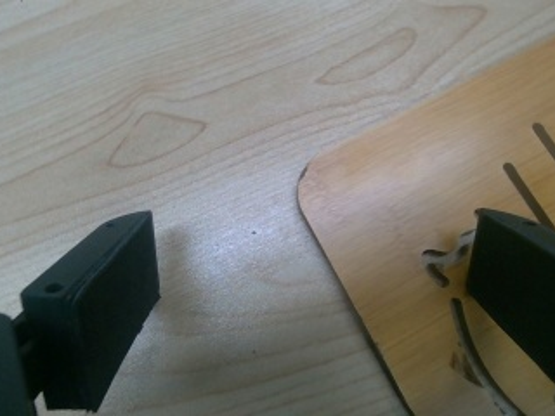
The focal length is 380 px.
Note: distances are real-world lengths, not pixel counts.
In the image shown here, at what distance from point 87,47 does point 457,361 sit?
143 mm

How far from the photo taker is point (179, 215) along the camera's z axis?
0.108 m

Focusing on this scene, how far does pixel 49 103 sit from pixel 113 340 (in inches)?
3.30

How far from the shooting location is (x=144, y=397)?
97 millimetres

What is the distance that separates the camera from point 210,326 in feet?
0.331

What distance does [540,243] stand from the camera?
0.229 feet

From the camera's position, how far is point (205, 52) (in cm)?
11.9

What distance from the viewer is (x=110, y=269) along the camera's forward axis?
68 mm

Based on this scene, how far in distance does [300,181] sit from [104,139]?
6.0cm

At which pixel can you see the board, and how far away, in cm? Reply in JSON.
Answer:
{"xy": [425, 200], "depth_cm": 10.7}

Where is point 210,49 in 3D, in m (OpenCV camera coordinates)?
(-0.021, -0.051, 0.119)

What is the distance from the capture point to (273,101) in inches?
4.54

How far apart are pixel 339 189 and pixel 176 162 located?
4.9 cm

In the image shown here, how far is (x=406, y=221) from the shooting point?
10.6 centimetres

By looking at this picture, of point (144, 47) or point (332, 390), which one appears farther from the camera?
point (144, 47)

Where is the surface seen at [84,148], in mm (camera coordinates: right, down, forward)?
(-58, -18, 112)
